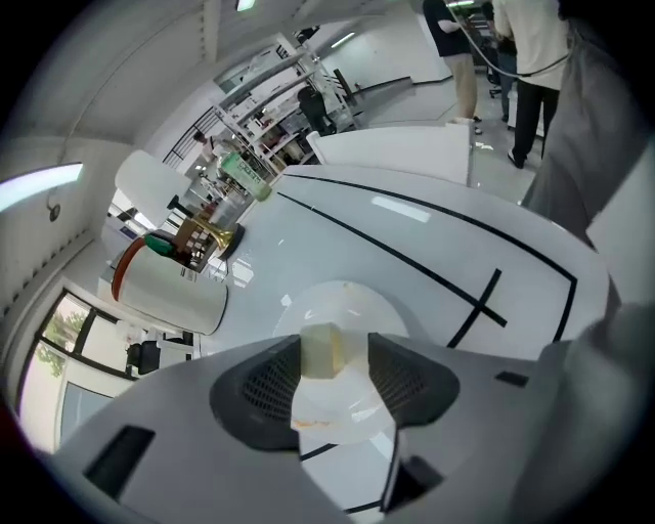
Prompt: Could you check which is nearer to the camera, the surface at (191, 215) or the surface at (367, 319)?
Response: the surface at (367, 319)

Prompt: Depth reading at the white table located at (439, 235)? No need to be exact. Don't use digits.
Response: five inches

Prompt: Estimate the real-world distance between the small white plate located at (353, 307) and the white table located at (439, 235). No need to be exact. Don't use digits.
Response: four inches

